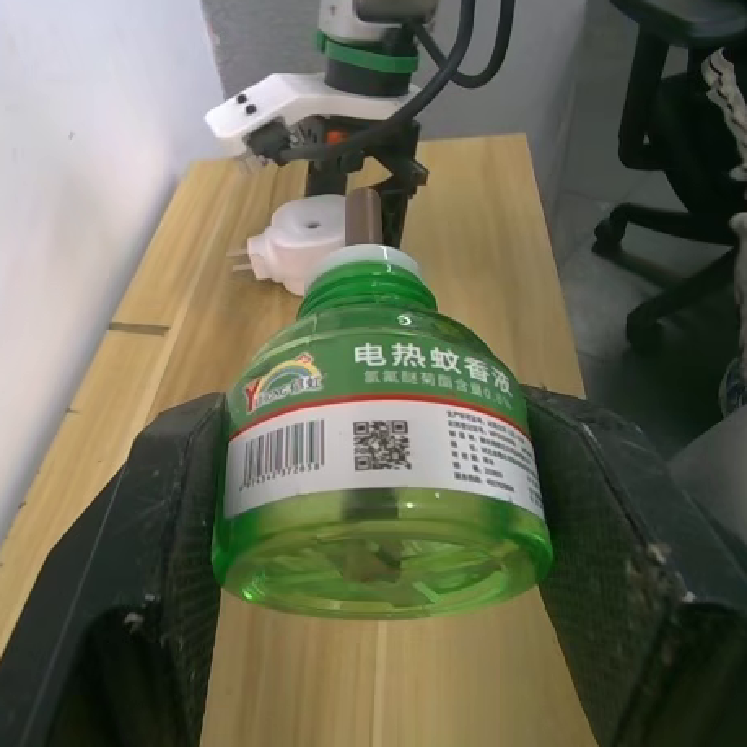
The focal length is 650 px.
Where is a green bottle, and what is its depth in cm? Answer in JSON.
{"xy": [380, 498], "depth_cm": 6.6}
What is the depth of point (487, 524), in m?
0.07
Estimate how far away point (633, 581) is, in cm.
6.0
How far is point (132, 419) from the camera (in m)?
0.37
